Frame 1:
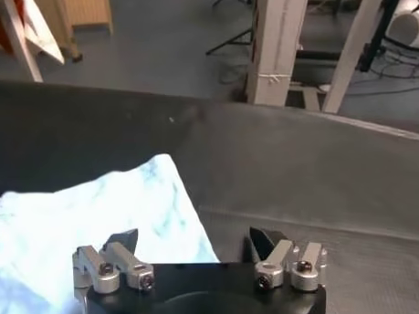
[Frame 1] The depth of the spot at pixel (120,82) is 1.90m.
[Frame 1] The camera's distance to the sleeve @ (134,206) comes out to 0.24m.
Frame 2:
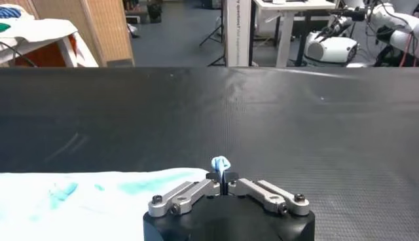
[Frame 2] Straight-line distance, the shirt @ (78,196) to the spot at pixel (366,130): 0.36m.
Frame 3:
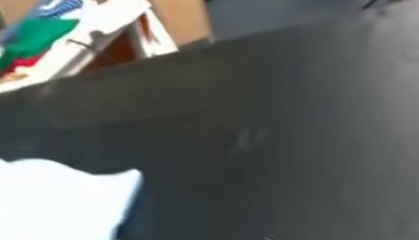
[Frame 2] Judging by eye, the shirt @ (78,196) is 0.22m from the camera.
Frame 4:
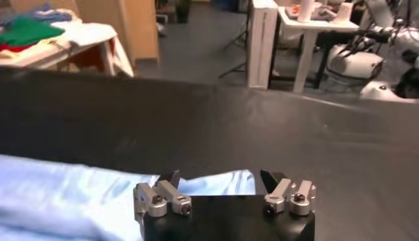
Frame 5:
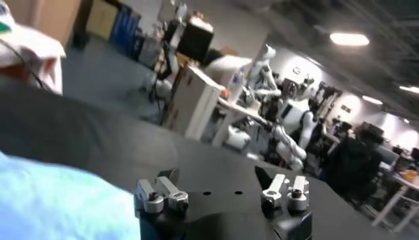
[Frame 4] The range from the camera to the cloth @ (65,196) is 0.30m.
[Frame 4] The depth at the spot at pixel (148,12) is 2.37m.
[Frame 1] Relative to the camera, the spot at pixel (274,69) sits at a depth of 1.05m.
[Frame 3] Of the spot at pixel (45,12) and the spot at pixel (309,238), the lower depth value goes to the spot at pixel (309,238).
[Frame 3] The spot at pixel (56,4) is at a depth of 1.21m.
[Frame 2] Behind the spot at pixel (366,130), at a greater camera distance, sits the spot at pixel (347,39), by 2.04m.
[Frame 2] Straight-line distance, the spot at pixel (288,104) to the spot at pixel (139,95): 0.26m.
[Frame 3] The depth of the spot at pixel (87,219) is 0.29m.
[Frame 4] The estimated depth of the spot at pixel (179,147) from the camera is 0.39m.
